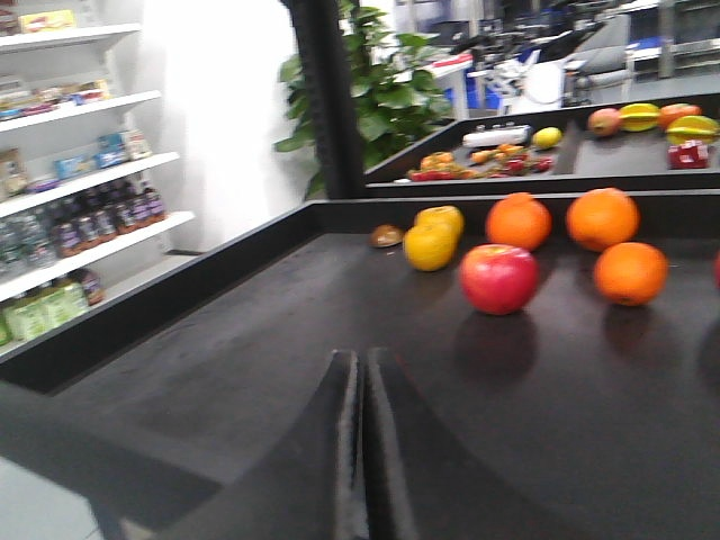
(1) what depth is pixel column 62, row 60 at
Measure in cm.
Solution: It's 257.7 centimetres away.
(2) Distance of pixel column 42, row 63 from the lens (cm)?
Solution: Close to 250.1 centimetres.
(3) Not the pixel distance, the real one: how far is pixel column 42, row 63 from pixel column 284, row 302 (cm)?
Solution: 226.3 centimetres or so.
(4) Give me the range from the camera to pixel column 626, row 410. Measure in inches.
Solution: 20.3 inches, roughly.
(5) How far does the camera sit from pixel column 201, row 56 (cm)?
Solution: About 259.8 centimetres.
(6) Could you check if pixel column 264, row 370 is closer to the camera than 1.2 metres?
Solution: yes
